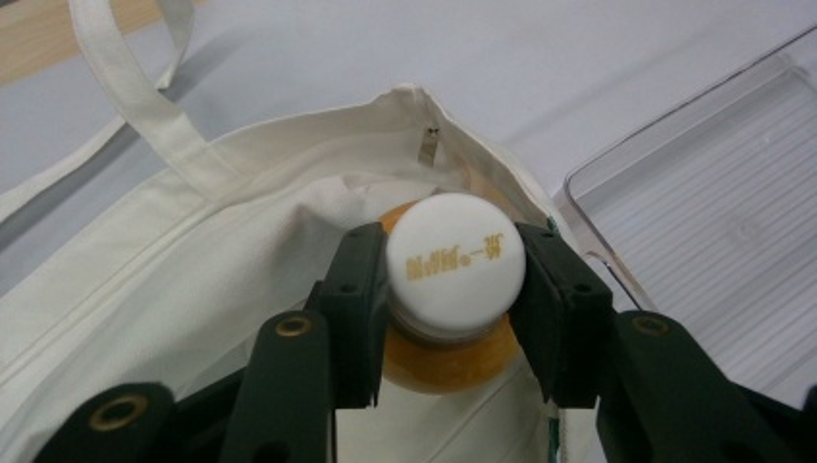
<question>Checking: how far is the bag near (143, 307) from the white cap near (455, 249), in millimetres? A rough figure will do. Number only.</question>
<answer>137</answer>
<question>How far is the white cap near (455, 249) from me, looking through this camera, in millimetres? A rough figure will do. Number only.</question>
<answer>90</answer>
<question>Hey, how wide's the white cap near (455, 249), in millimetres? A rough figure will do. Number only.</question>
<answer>29</answer>
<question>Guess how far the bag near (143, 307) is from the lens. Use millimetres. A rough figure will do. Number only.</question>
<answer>162</answer>
